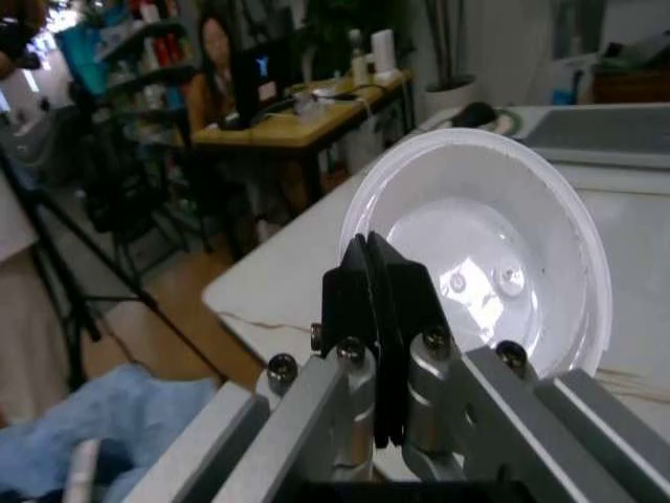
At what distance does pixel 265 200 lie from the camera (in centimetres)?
202.4

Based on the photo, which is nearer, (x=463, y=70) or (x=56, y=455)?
(x=56, y=455)

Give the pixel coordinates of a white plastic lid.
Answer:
(491,252)

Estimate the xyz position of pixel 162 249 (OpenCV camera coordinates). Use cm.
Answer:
(-142.1, -2.4, 283.8)

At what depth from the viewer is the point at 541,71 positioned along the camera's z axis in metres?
2.086

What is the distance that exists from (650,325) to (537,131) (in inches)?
16.19

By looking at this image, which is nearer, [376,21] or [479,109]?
[479,109]

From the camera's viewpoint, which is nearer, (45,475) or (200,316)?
(45,475)

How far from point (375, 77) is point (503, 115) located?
0.943 m

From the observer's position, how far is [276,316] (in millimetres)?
484

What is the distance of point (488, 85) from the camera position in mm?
2346

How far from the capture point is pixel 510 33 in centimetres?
214.8

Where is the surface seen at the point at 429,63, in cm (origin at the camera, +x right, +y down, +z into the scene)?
(76.5, -111.4, 263.7)

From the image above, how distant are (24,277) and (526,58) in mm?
2582

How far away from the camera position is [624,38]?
178.6cm

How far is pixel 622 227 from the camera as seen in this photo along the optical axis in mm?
426

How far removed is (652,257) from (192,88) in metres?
2.132

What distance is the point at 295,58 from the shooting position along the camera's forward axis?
2755 millimetres
